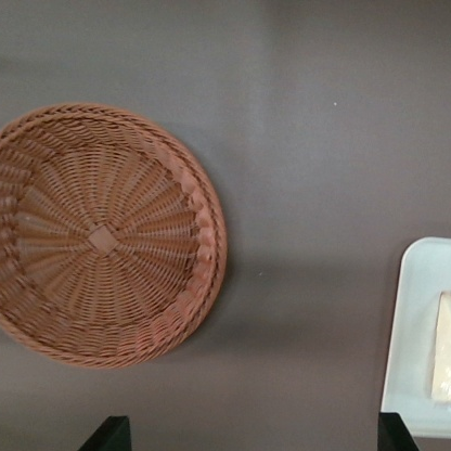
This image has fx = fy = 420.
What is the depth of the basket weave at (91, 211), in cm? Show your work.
True size ≈ 29.0 cm
Edge pixels: (91, 104), (91, 366)
Size in pixels = 366 − 104 = 262 px
Depth = focal length × true size ÷ size in pixels = 420 × 29.0 ÷ 262 = 46.5 cm
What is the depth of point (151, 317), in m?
0.515
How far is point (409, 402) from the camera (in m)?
0.559
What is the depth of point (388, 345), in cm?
54.8
